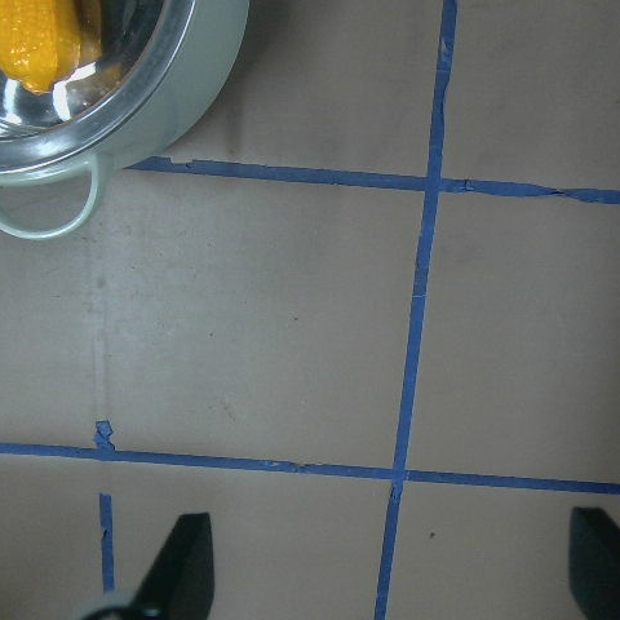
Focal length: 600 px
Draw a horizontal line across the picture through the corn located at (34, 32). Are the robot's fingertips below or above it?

Below.

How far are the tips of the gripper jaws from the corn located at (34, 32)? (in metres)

0.329 m.

